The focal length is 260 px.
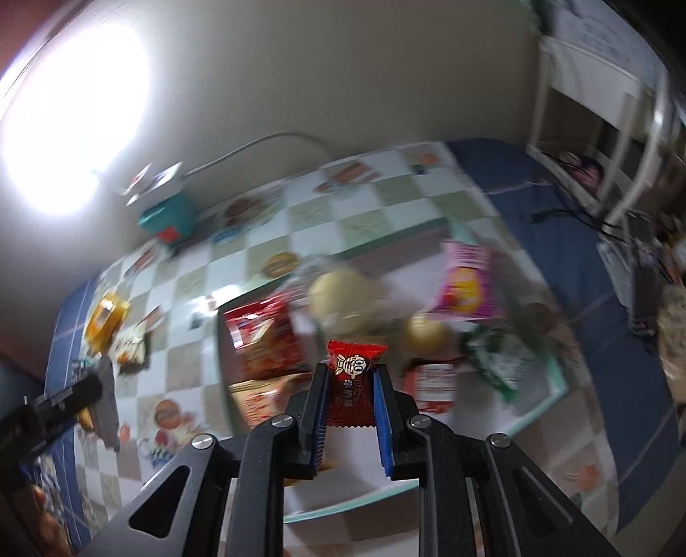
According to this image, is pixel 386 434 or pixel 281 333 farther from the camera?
pixel 281 333

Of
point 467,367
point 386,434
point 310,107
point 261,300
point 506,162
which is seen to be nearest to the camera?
point 386,434

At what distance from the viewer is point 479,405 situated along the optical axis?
8.07 inches

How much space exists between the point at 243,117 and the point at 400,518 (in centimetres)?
54.0

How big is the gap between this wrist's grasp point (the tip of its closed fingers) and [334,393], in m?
0.017

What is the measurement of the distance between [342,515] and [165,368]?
0.275 metres

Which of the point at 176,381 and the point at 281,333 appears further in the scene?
the point at 176,381

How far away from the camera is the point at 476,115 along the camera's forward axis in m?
0.375

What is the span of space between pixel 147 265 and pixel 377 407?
1.662 feet

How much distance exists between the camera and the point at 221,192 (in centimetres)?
41.2

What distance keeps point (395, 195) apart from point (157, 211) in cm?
37.3

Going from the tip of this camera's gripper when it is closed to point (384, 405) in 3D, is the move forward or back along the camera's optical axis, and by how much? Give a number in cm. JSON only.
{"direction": "back", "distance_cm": 3.9}

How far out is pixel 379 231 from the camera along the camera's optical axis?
324 mm

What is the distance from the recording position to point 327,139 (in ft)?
1.267

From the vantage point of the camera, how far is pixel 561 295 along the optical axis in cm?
23.9

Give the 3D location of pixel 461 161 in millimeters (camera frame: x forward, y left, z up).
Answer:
(380, -198, 244)

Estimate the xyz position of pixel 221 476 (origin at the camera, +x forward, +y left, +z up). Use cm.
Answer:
(6.3, 4.0, -5.5)

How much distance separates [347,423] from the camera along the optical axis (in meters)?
0.112

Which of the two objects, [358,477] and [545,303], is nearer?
[358,477]

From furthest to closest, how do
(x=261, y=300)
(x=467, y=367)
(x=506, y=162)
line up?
(x=506, y=162)
(x=261, y=300)
(x=467, y=367)

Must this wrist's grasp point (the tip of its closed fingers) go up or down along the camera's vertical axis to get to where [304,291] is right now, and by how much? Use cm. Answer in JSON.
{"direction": "up", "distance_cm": 4.5}

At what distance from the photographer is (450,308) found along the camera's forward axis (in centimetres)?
19.6

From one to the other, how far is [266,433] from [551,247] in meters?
0.378

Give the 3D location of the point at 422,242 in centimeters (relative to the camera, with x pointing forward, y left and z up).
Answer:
(29.6, -8.8, 6.9)

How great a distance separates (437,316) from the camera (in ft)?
0.657

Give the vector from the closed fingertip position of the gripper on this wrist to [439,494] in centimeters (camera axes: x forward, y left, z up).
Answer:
(-8.1, -2.1, -1.0)

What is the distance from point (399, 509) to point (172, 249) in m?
0.508
